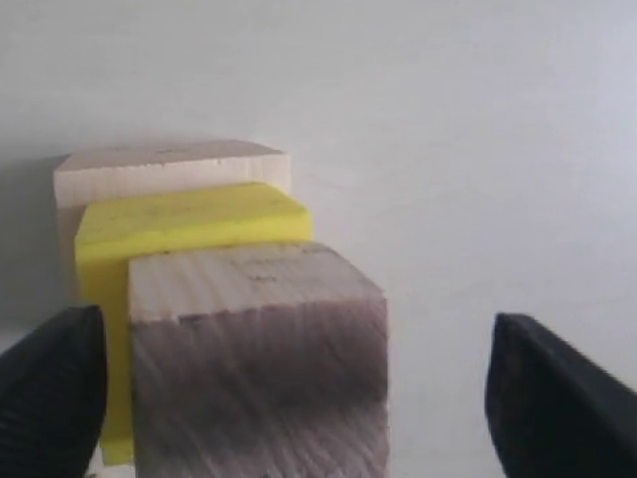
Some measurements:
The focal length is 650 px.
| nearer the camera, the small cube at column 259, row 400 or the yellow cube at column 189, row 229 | The small cube |
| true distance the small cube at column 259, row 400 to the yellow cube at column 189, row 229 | 5.6 centimetres |
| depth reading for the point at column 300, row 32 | 30.2 centimetres |
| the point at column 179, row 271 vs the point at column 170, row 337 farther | The point at column 179, row 271 |
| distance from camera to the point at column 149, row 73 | 28.7 centimetres |
